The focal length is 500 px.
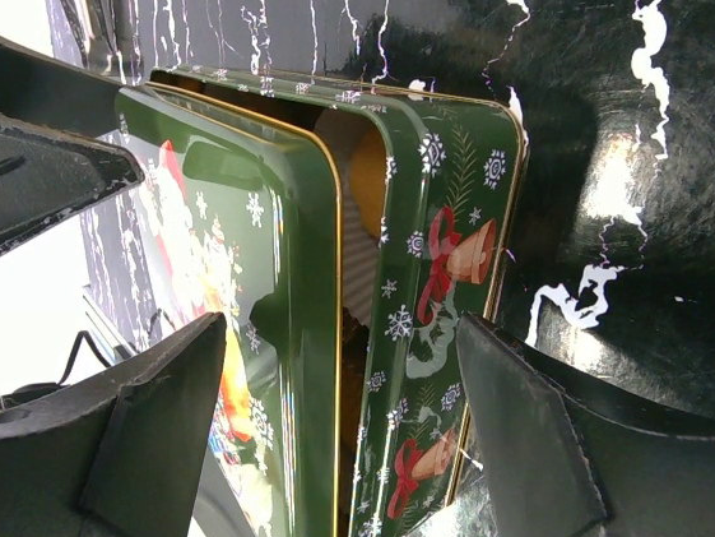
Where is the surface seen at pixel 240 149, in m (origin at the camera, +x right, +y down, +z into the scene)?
(-0.030, -0.030, 0.125)

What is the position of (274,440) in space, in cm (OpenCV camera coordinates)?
(-2.6, 5.4, 15.7)

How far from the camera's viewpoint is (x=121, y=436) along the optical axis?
80 millimetres

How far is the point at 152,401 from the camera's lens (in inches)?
3.64

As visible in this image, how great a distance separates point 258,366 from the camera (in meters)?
0.15

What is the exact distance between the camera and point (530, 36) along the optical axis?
0.14m

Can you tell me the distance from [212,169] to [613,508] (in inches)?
4.88

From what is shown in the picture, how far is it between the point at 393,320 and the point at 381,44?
110mm

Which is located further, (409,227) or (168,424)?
(409,227)

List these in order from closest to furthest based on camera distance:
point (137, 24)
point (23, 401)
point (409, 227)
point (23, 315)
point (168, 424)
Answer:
point (168, 424) < point (409, 227) < point (137, 24) < point (23, 401) < point (23, 315)

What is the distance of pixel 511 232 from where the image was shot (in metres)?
0.16

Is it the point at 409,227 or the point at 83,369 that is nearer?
the point at 409,227

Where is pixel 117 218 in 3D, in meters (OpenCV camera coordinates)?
(-0.261, -0.054, 0.533)

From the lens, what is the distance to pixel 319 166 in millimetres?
118

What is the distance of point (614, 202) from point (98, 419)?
130mm

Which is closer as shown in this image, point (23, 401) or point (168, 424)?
point (168, 424)

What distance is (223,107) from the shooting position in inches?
6.20

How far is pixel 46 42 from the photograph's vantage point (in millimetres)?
652

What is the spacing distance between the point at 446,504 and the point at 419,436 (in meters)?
0.06

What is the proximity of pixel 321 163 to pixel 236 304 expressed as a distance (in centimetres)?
5.9

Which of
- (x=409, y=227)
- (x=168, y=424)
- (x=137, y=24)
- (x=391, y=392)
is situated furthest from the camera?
(x=137, y=24)

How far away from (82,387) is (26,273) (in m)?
0.78

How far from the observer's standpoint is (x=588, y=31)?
13.0cm
